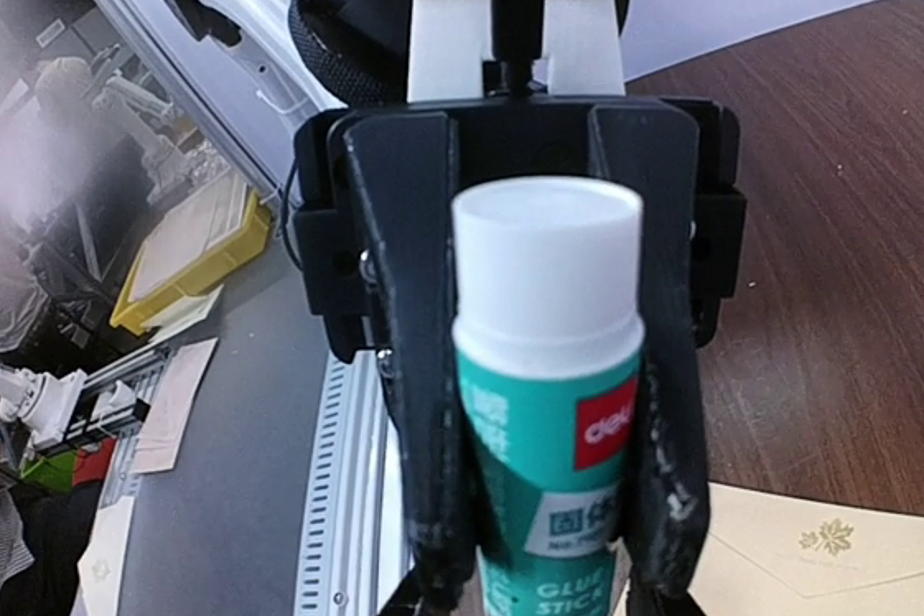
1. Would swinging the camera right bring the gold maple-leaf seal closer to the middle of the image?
Yes
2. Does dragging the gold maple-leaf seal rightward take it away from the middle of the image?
Yes
